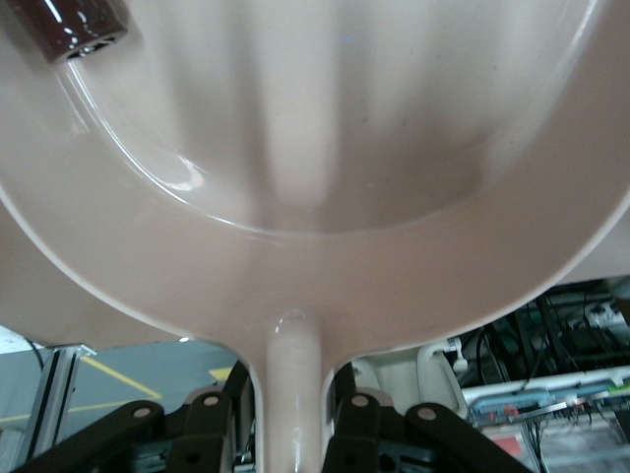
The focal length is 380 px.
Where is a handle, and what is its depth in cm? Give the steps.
Pixel: (294, 394)
Endpoints: (267, 392), (321, 392)
Size in pixels = 321 - 267 = 54 px
Actual size ≈ 1.8 cm
Depth = focal length · actual size / size in pixels = 380 · 1.8 / 54 = 12.7 cm
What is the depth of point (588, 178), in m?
0.124
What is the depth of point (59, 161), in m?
0.133
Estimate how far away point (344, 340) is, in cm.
13.7
